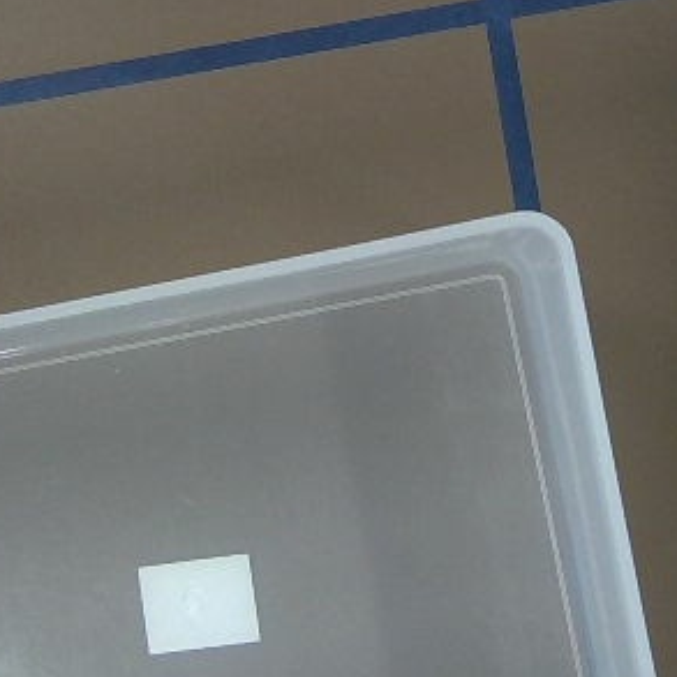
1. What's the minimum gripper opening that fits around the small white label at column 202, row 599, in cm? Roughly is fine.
That'd be about 4 centimetres.
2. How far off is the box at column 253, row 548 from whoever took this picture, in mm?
The camera is 426 millimetres from the box at column 253, row 548.
